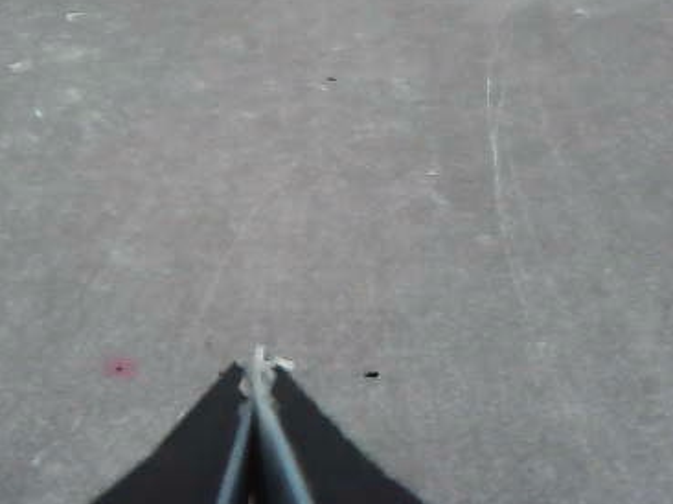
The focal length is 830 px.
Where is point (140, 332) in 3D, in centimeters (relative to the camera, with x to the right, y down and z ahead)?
(-7.3, 3.0, 30.6)

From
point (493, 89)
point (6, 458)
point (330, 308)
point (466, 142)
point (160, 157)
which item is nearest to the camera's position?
point (6, 458)

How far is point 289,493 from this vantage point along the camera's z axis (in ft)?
0.307

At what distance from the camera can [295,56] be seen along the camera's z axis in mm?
516

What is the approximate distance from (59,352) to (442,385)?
0.137 m

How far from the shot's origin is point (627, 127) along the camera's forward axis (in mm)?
465

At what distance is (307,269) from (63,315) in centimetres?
10.0

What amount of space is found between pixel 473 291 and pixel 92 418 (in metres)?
0.157

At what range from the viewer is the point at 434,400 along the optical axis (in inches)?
11.48

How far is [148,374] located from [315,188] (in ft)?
0.459

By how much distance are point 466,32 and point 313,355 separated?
33.4 cm

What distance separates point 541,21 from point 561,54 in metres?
0.059

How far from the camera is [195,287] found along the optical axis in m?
0.329

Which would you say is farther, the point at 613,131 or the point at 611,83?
the point at 611,83

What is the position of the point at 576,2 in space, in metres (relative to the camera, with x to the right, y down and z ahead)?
(0.175, -0.183, 0.621)

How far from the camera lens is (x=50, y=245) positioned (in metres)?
0.341

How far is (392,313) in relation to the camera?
0.326 m

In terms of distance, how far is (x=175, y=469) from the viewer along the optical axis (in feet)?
0.300

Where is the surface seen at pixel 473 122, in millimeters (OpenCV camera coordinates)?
(74, -71, 459)

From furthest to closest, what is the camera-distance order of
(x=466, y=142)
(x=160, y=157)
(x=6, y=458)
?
(x=466, y=142), (x=160, y=157), (x=6, y=458)

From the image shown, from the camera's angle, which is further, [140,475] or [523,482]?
[523,482]

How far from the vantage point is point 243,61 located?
50.4cm
